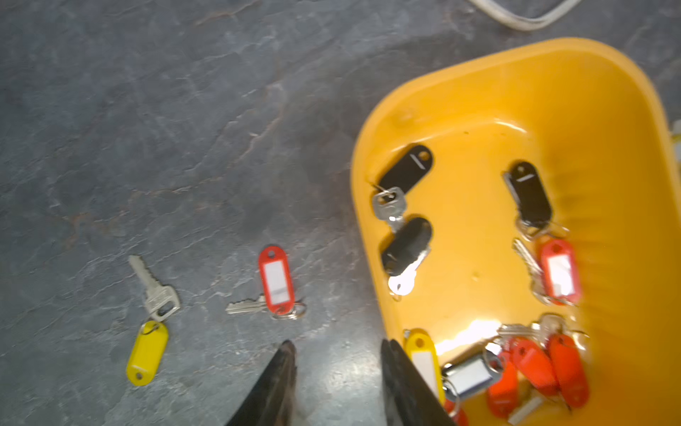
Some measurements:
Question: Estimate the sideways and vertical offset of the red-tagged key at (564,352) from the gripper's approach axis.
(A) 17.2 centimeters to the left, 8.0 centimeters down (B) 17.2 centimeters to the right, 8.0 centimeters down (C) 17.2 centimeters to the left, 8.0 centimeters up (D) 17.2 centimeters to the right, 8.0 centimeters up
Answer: (B)

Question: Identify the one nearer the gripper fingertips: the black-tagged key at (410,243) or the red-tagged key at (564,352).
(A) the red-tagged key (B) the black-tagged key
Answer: (B)

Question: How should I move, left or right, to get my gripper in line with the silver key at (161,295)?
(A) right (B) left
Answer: (B)

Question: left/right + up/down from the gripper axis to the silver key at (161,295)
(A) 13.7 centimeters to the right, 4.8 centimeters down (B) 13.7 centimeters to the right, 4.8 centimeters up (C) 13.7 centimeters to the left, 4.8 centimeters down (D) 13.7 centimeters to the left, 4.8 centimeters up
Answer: (C)

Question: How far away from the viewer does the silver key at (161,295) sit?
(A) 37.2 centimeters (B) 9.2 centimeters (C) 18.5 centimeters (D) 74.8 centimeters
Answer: (C)

